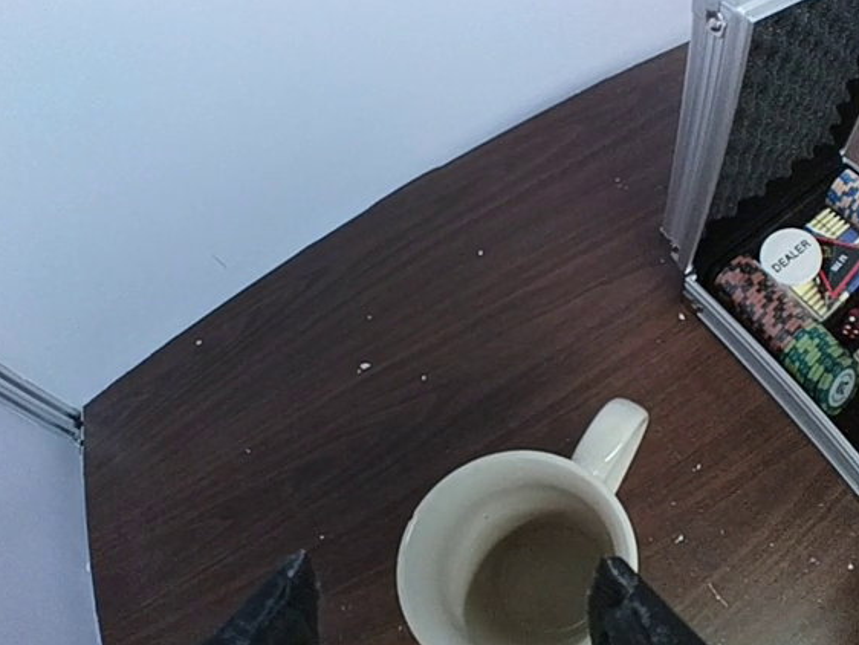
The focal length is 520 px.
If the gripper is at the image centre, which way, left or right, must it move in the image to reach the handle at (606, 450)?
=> Right
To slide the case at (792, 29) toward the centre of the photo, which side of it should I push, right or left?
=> Right
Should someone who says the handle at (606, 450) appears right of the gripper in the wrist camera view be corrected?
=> No
